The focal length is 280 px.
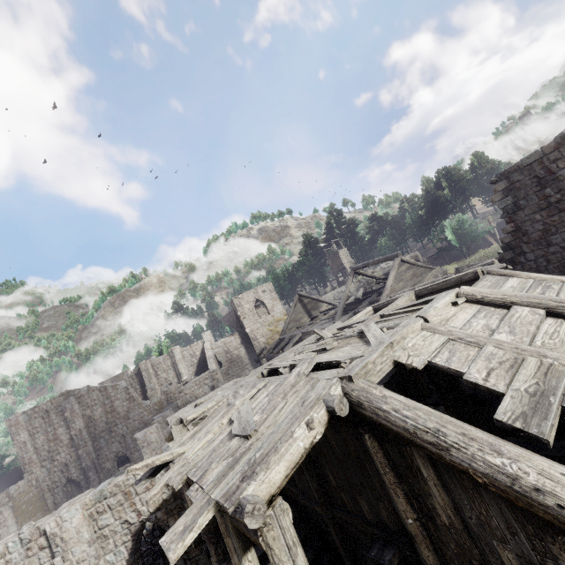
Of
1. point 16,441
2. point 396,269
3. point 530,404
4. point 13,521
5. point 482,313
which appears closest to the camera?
point 530,404

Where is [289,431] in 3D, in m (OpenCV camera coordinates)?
(0.10, 2.28, 4.34)

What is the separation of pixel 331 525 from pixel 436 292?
7827mm

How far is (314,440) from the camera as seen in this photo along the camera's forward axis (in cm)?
429

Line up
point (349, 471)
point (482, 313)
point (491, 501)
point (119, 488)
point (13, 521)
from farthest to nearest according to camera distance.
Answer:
point (13, 521), point (119, 488), point (482, 313), point (349, 471), point (491, 501)

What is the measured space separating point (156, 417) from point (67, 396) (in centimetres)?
1193

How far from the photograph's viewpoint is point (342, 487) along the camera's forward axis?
5828 millimetres

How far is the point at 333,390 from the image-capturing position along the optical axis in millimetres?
4824

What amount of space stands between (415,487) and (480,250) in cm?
4989

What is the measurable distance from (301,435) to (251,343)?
35349 millimetres

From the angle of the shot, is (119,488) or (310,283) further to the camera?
(310,283)

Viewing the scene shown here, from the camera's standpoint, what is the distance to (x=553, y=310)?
6023mm

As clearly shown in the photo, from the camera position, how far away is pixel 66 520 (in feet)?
37.0

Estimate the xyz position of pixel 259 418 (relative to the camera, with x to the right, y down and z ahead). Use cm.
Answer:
(-42, 252, 523)

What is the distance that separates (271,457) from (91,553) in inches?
521

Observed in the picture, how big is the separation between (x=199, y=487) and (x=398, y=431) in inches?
126

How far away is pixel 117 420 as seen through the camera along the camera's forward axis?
29906mm

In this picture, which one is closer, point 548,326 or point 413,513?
point 413,513

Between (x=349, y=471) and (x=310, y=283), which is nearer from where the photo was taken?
(x=349, y=471)

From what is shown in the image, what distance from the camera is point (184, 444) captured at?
21.4 ft

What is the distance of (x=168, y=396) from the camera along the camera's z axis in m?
30.7

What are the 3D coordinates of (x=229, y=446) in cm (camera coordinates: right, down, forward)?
(-93, 290, 501)

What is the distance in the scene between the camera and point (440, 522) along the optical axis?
421cm
